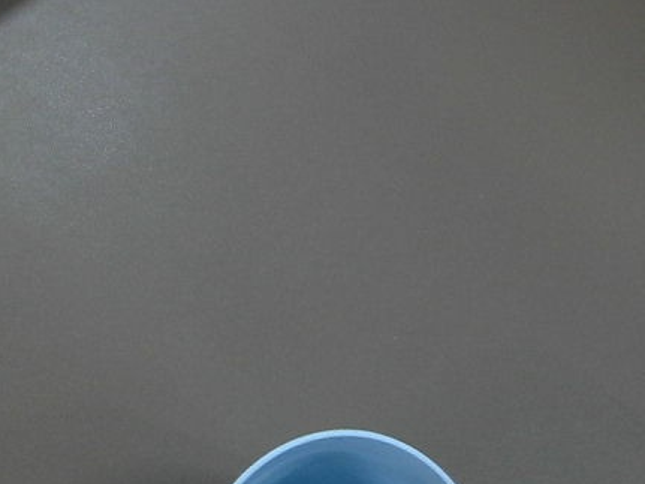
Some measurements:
<question>What is the true 3D distance from the spot at (472, 96) to the spot at (371, 360)?</question>
<answer>Looks like 142mm.</answer>
<question>What's the z-distance of the spot at (464, 289) from the camera?</question>
<answer>That's 299mm.</answer>
<question>Distance from camera to the spot at (615, 471) minus distance to the spot at (374, 472): what is it?</question>
<answer>69mm, approximately.</answer>
